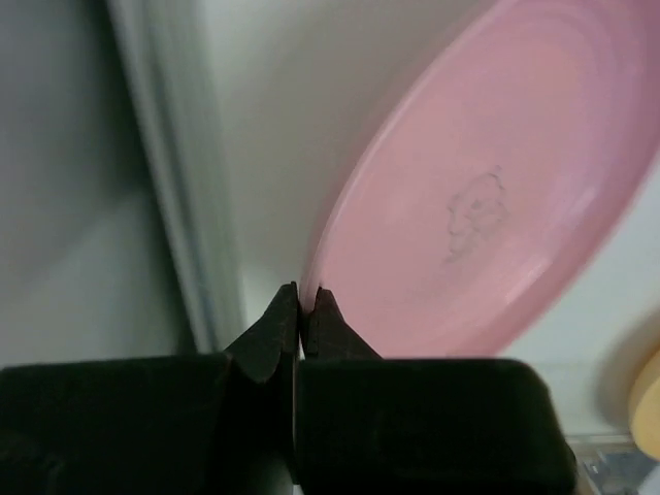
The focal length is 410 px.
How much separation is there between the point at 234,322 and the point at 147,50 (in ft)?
0.537

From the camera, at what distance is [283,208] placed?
0.713 feet

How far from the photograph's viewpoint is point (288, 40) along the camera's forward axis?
0.172 metres

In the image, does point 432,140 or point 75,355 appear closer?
point 432,140

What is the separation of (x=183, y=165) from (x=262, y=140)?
0.144 ft

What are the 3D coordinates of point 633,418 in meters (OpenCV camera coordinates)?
(0.228, 0.129, 0.304)

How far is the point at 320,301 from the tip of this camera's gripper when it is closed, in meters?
0.026

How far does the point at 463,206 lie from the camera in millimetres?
172

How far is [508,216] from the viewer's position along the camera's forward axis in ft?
0.635

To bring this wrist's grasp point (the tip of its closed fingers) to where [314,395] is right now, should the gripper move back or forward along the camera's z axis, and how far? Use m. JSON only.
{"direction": "back", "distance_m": 0.115}

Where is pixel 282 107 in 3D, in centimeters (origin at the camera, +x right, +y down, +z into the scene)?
(-2.4, -6.5, 18.7)

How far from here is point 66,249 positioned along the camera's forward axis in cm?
20.5

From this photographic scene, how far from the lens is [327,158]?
0.663 feet

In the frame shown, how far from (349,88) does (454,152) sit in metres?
0.062

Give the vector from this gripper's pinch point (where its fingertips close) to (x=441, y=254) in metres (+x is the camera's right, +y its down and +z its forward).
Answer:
(0.056, -0.016, 0.034)

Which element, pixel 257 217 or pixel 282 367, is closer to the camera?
pixel 282 367

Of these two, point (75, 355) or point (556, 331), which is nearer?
point (75, 355)

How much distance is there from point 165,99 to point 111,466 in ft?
0.613

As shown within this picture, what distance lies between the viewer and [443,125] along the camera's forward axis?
0.469 ft

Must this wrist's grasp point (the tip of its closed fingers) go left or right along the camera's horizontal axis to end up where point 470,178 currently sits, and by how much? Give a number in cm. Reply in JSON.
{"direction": "right", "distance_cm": 6.3}

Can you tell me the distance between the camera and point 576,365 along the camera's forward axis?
0.299 meters

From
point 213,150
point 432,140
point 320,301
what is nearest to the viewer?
point 320,301

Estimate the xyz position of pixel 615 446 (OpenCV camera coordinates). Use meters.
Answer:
(0.254, 0.179, 0.361)

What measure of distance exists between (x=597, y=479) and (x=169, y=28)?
0.455 m

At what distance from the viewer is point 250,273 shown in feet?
0.793

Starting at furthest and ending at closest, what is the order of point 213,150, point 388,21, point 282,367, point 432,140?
point 213,150
point 388,21
point 432,140
point 282,367

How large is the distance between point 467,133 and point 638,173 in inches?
4.54
